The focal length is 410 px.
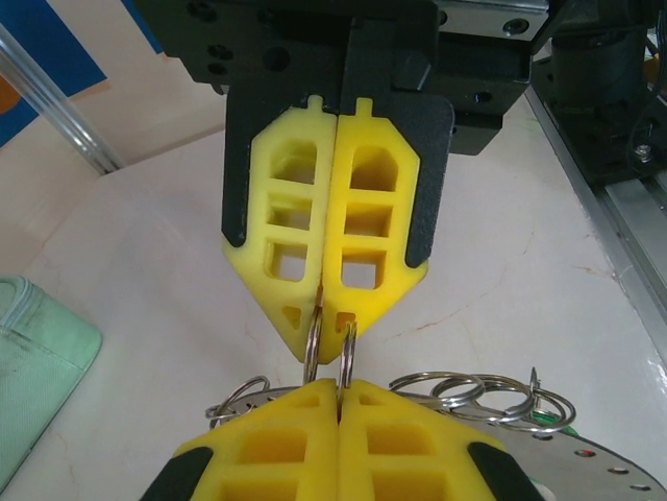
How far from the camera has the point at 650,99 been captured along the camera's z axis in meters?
0.304

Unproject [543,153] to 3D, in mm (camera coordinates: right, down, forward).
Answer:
(174, -80, 338)

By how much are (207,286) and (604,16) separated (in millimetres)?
378

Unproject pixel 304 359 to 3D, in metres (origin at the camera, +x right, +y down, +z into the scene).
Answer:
(-0.007, 0.028, 0.104)

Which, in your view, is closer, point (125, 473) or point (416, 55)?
point (416, 55)

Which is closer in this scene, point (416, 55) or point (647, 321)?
point (416, 55)

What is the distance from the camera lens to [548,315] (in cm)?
24.4

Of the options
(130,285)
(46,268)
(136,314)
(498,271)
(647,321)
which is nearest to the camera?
(647,321)

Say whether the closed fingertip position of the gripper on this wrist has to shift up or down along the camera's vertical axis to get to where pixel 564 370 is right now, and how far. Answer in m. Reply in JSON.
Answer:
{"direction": "down", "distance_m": 0.030}

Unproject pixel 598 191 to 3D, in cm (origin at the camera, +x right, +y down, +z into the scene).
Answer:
(19.0, -4.2, 29.1)

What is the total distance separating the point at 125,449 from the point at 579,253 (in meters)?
0.349

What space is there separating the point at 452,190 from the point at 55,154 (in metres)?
0.728

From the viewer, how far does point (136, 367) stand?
0.359m

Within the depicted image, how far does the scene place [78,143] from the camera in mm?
773

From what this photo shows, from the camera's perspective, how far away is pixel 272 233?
98mm

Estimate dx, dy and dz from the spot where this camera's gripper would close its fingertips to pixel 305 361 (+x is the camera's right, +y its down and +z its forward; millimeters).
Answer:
(-9, -7, 9)

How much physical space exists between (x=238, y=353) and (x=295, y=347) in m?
0.236

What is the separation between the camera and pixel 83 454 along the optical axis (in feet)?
1.031

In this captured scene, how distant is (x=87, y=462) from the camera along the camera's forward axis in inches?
12.10

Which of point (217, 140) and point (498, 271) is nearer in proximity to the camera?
point (498, 271)

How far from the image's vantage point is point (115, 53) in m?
0.673

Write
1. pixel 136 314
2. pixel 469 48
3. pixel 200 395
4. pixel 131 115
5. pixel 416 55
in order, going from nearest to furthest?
pixel 416 55 → pixel 469 48 → pixel 200 395 → pixel 136 314 → pixel 131 115

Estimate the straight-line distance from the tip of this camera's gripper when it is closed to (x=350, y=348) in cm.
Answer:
1.3

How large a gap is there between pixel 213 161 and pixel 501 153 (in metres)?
0.406

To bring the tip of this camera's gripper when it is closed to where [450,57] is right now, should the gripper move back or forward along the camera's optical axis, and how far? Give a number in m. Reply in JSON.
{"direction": "forward", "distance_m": 0.018}

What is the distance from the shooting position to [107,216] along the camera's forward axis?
616mm
